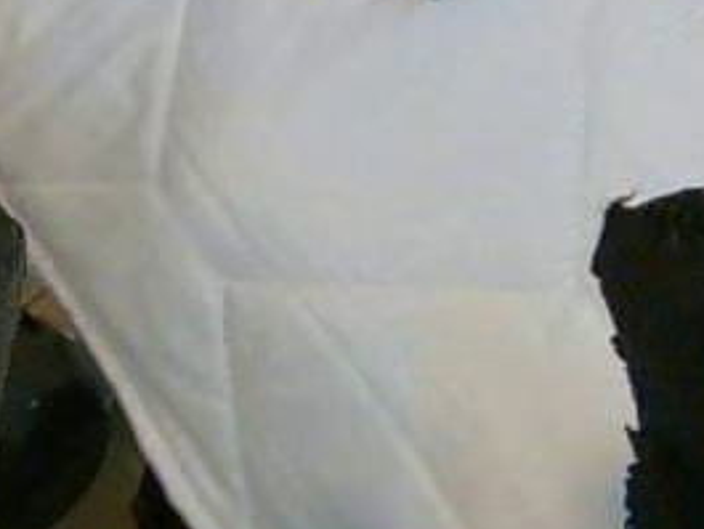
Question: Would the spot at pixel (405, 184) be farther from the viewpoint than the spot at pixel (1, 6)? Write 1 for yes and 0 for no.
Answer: 0

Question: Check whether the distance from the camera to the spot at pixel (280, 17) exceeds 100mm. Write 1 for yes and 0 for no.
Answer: 1

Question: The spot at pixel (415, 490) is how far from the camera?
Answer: 239mm

